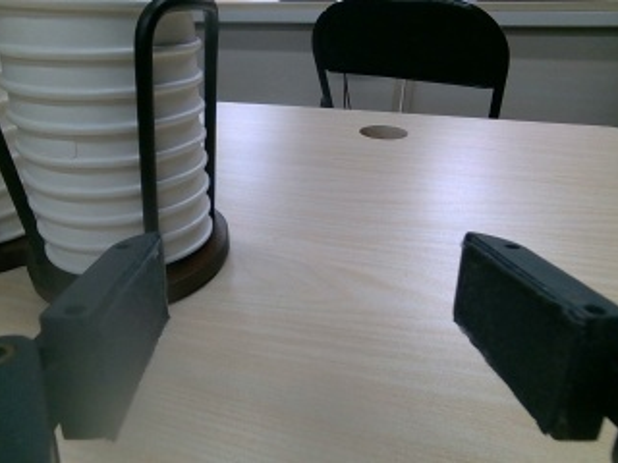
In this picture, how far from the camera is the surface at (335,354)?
The depth is 0.177m.

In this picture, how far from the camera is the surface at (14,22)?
The depth is 0.143m.

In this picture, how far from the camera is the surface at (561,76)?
The depth is 1.363m.

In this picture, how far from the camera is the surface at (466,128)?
The depth is 0.466m.

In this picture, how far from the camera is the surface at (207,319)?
The depth is 0.193m.

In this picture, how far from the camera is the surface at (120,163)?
The depth is 0.167m.

